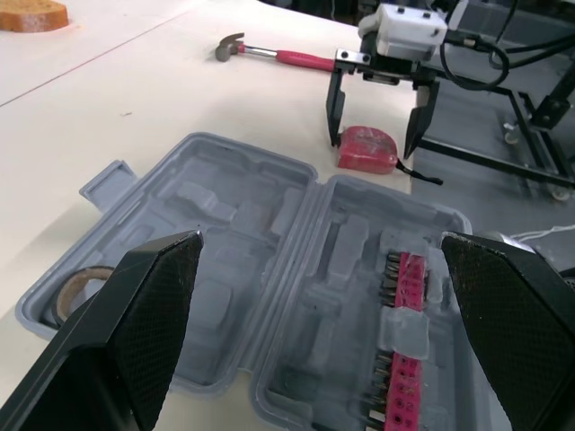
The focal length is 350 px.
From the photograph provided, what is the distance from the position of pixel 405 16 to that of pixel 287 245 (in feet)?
0.619

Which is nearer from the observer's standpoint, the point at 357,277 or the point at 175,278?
the point at 175,278

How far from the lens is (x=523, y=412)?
66 millimetres

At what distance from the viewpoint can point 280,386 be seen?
0.183 metres

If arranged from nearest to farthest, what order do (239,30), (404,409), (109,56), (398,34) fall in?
(404,409)
(398,34)
(109,56)
(239,30)

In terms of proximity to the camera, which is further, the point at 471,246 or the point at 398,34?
the point at 398,34

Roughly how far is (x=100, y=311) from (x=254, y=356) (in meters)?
0.141

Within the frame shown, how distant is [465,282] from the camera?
9.1 centimetres

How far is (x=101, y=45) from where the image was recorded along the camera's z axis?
0.453m

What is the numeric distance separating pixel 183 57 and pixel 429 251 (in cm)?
38.9

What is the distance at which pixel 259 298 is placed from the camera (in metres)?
0.217

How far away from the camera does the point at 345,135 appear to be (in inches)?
14.01

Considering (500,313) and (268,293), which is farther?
(268,293)

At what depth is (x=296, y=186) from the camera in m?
0.297

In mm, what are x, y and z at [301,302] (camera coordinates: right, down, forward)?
(8, 55, 221)

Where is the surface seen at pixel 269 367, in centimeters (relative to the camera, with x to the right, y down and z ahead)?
(-1.0, 7.9, 18.2)

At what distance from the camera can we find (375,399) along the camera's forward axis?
0.614 ft

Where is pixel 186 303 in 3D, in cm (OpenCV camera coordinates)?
(-2.5, 2.2, 8.7)

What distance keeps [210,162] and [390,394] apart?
21.9 centimetres

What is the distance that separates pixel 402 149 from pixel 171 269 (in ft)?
1.156

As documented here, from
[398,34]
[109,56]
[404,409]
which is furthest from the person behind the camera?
[109,56]

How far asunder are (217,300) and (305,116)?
0.835ft

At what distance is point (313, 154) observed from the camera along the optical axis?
349mm
